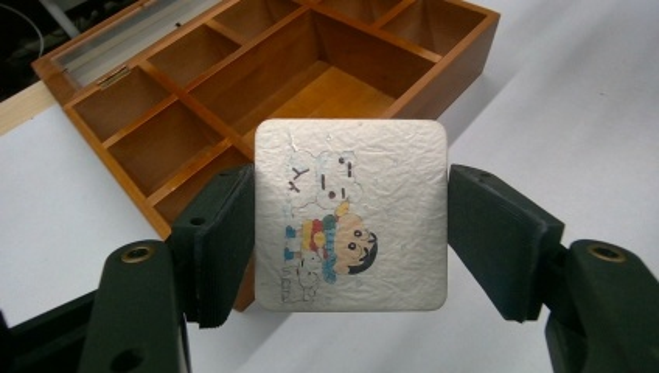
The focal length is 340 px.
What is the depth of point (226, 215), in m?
0.073
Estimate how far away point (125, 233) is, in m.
0.237
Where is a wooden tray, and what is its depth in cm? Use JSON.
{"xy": [268, 58], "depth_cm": 26.4}
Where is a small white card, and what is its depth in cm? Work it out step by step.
Location: (350, 249)
Edges: (351, 120), (351, 310)
Size in pixels = 310 - 120 = 190 px
True size ~ 5.2 cm
Depth = focal length * true size / size in pixels = 340 * 5.2 / 190 = 9.3 cm
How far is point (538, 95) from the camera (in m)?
0.257
